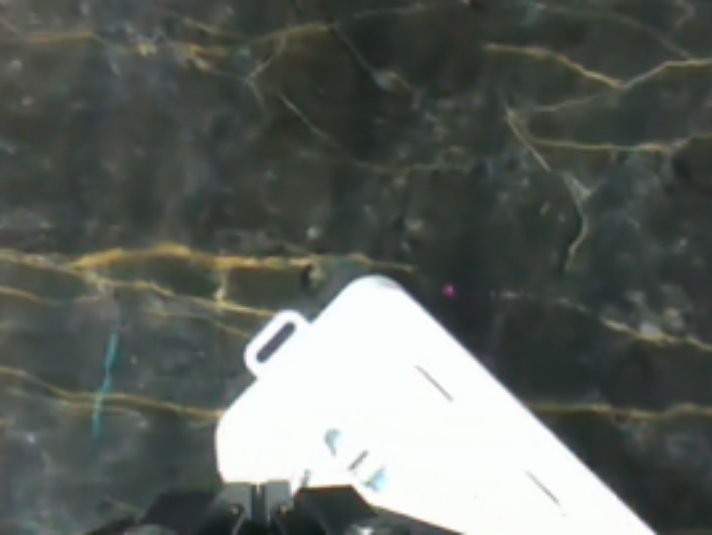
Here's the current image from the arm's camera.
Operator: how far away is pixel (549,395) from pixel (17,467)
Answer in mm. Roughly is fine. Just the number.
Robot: 156
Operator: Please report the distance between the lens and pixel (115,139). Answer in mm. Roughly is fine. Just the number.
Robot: 337
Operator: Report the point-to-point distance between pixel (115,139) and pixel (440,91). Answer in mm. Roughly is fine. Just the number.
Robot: 95
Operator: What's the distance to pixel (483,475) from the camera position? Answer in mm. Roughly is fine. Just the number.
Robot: 332
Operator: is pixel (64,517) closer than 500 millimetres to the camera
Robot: Yep
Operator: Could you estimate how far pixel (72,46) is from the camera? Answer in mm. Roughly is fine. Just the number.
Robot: 333
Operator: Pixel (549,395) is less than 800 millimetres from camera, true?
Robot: Yep
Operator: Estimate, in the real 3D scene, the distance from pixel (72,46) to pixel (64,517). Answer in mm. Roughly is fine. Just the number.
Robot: 136
